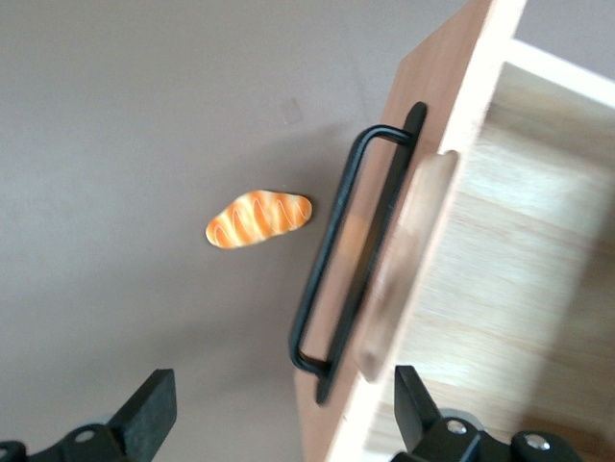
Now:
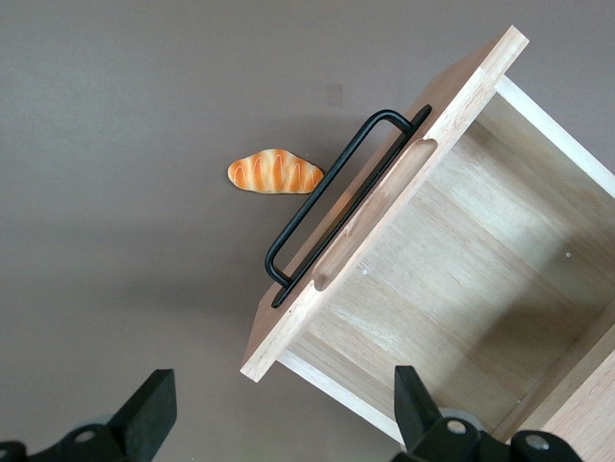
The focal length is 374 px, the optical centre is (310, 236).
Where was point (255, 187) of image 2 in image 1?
[241, 241]
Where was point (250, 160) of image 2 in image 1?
[226, 215]
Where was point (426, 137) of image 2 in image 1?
[441, 150]
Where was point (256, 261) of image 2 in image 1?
[270, 317]
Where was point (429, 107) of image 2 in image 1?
[422, 105]
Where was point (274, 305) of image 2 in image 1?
[318, 401]
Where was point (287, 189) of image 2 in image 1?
[277, 230]
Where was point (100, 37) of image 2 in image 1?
[13, 140]
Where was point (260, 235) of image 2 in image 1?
[266, 288]
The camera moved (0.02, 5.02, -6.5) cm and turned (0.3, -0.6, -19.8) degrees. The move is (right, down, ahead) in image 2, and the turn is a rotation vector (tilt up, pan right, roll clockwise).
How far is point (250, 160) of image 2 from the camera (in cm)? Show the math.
Same point in image 1: (226, 215)
Lens distortion: small
With the camera's turn undone = (226, 215) rotated by (-0.3, 0.6, 19.8) degrees = (242, 190)
Parallax in y = 190 - 160 = 30 px
Pixels from centre = 190 - 236 = -46 px
Depth = (focal length * move down - pixels from centre * move ahead) / parallax = (374 * 5.02 - (-46) * (-6.5)) / 30 = (1877.48 - 299) / 30 = 1578.48 / 30 = 52.6 cm
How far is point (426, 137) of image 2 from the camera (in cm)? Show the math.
Same point in image 1: (441, 150)
Lens distortion: small
With the camera's turn undone = (441, 150) rotated by (-0.3, 0.6, 19.8) degrees = (466, 202)
Parallax in y = 202 - 137 = 65 px
Pixels from centre = 202 - 236 = -34 px
Depth = (focal length * move down - pixels from centre * move ahead) / parallax = (374 * 5.02 - (-34) * (-6.5)) / 65 = (1877.48 - 221) / 65 = 1656.48 / 65 = 25.5 cm
